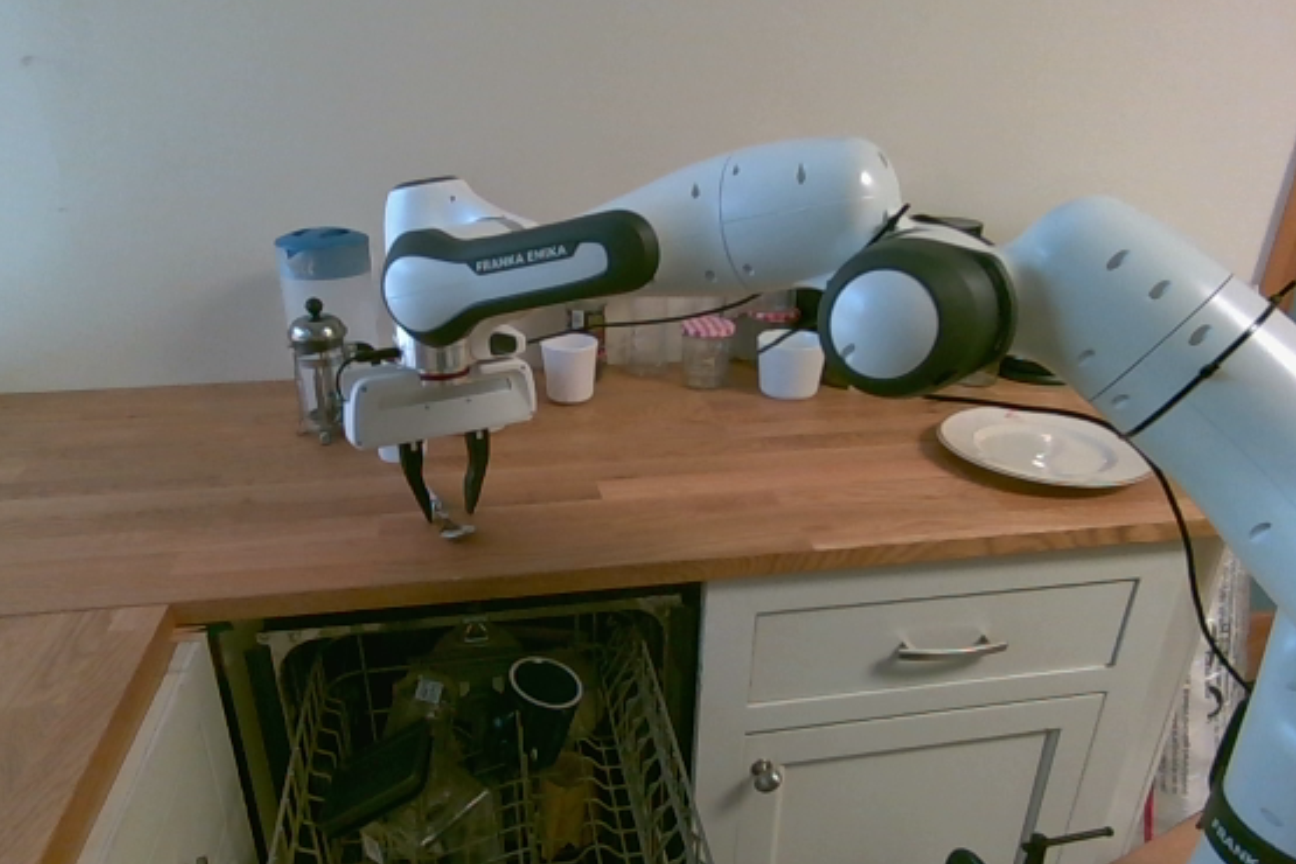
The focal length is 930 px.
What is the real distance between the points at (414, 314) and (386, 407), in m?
0.18
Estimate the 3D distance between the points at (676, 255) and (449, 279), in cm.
18.8
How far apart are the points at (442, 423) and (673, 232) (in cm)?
36.9
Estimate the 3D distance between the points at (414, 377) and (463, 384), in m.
0.05
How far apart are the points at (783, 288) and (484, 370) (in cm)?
36.1
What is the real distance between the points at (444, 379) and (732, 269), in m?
0.36
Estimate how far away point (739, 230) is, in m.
0.66
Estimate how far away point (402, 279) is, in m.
0.77
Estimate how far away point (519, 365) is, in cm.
96.9
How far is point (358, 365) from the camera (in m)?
0.92
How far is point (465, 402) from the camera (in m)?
0.96
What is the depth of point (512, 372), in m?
0.97
